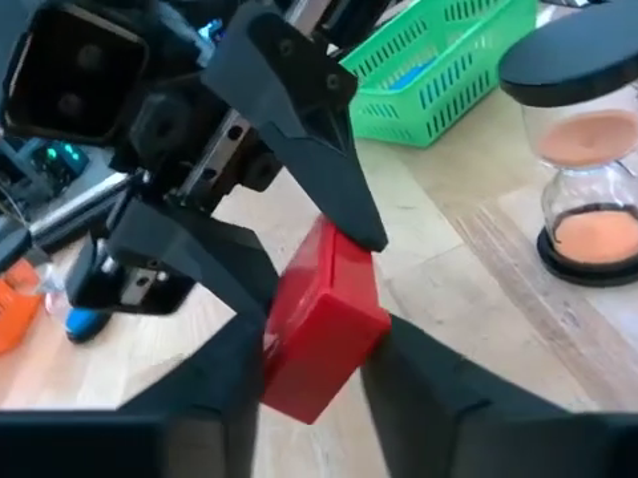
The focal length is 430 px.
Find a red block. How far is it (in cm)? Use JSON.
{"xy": [327, 320], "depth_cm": 8.6}
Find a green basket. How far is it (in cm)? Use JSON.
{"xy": [425, 32], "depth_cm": 39.1}
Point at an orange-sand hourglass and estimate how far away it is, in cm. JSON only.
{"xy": [602, 243], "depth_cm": 17.3}
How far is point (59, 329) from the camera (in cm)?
40.3
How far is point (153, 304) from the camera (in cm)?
20.5
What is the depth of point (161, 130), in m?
0.160
